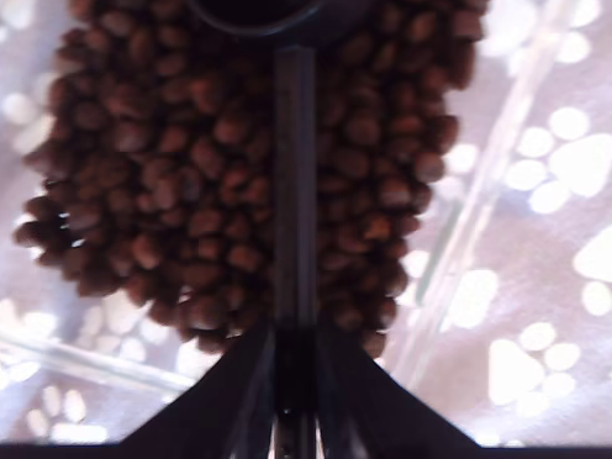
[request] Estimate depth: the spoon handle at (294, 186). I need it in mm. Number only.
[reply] 121
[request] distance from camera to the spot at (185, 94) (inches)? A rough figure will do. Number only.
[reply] 5
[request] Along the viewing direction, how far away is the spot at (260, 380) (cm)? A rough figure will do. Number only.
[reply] 10
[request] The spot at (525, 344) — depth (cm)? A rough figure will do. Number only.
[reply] 20
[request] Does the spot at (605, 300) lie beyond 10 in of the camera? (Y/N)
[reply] N
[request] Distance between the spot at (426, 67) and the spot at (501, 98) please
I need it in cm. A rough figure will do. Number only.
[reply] 5
